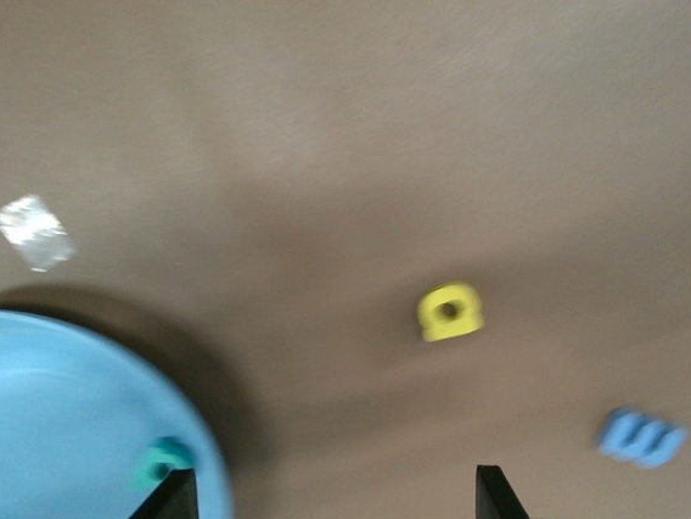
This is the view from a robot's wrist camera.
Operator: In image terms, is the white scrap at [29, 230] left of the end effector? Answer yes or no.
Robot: yes
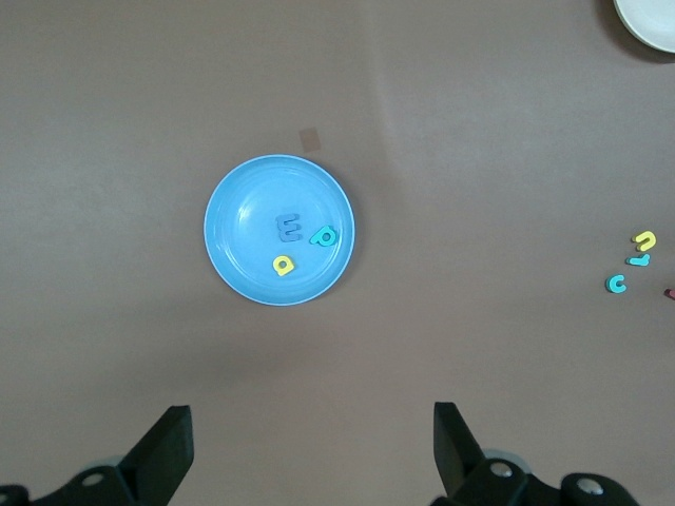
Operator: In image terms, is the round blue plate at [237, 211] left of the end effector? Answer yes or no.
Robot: yes
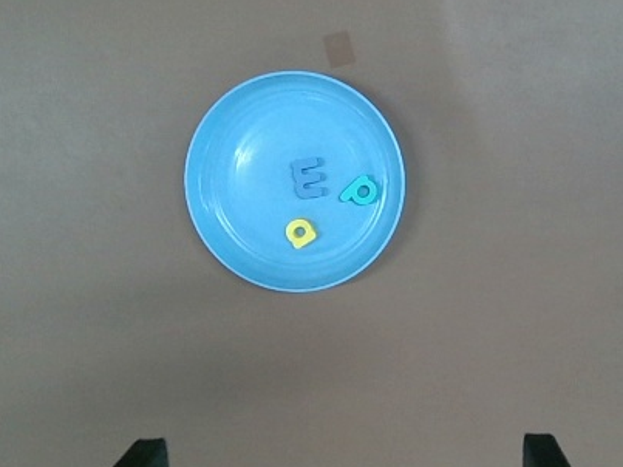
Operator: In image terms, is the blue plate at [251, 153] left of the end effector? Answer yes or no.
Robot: yes
